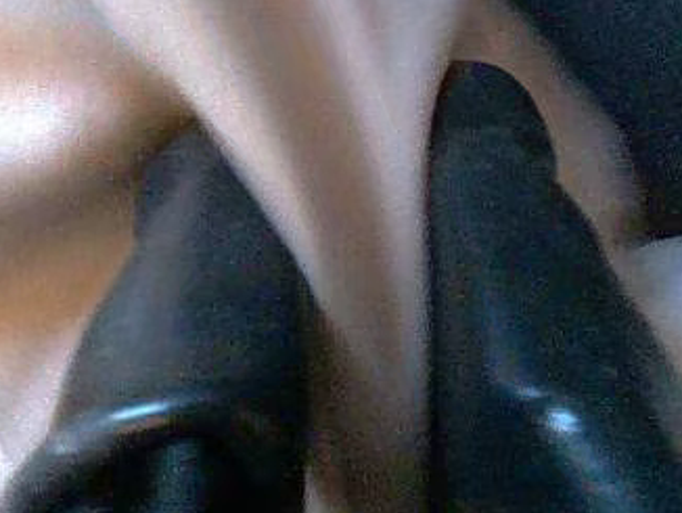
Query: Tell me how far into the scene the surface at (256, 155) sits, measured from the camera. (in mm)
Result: 62
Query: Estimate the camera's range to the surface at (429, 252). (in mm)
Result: 63
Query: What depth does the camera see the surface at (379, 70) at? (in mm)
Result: 68
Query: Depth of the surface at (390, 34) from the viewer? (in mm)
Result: 70
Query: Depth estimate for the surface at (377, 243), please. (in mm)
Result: 63
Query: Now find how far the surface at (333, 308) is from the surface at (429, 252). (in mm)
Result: 8
